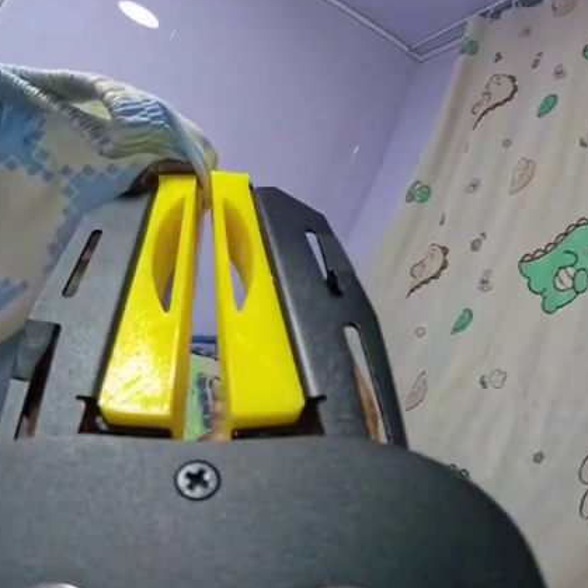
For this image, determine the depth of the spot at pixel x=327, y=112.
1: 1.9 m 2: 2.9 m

1

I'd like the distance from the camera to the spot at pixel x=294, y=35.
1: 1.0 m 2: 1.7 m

2

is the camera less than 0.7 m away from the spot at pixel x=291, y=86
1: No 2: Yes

1

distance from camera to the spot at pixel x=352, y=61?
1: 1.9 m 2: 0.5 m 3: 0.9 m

1

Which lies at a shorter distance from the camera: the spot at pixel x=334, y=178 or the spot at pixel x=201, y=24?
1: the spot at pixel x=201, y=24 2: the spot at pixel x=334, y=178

1

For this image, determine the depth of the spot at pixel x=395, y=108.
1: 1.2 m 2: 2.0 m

2

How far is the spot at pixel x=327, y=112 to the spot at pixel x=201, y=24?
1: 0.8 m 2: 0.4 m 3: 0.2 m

1

